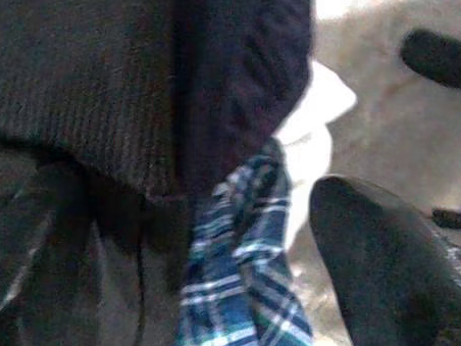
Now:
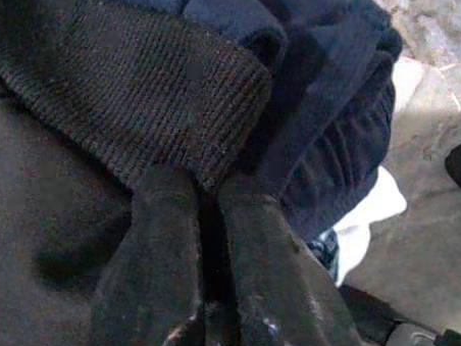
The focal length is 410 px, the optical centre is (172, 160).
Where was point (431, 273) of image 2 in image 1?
[413, 163]
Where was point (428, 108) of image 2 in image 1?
[371, 5]
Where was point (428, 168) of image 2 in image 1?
[386, 65]
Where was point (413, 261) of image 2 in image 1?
[393, 157]
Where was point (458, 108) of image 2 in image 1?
out of view
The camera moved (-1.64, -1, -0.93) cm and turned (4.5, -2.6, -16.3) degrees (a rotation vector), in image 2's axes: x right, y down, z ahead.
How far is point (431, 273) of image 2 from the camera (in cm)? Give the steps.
Same point in image 1: (413, 163)
Lens distortion: too large to triangulate
Depth by eye ≈ 64.9 cm
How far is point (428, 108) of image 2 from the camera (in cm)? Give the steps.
Same point in image 1: (371, 5)
Lens distortion: small
With the camera's turn undone = (371, 5) rotated by (-4.5, 2.6, 16.3) degrees = (421, 101)
Parallax in x = 421 - 428 = -7 px, too small to triangulate
Depth by eye ≈ 66.3 cm
